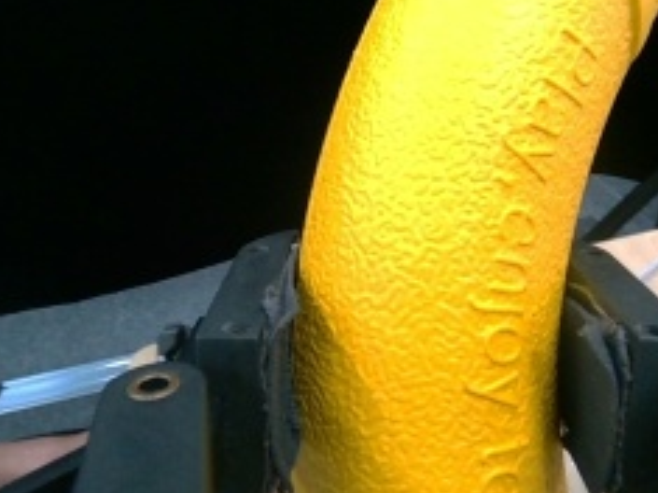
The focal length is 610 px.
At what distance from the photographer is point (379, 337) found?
0.08 metres

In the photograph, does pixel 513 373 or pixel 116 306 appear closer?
pixel 513 373

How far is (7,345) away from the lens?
5.133 feet

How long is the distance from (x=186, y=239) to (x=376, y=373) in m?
1.31

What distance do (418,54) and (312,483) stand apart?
2.36 inches

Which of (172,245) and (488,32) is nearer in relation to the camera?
(488,32)

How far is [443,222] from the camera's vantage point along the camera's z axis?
7.4 cm

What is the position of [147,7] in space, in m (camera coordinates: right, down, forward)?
(-0.305, -0.405, 1.047)

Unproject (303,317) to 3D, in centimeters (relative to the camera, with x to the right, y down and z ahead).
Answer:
(-0.3, 1.0, 8.5)

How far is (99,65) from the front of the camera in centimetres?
110.2

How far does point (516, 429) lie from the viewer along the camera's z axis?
76mm

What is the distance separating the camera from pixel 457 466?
76mm

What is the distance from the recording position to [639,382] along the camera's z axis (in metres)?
0.07

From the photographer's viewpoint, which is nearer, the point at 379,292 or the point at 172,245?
the point at 379,292

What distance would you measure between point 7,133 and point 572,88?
1273 millimetres

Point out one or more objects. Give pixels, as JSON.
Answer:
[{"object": "ring", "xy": [460, 259]}]

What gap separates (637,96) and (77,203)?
4.298 ft

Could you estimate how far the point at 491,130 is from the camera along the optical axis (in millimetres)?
73
